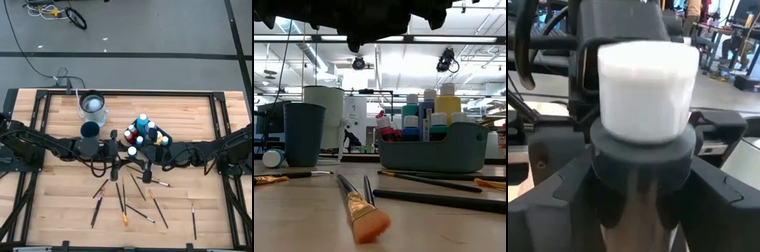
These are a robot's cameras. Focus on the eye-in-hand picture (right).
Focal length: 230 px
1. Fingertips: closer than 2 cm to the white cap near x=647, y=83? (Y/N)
N
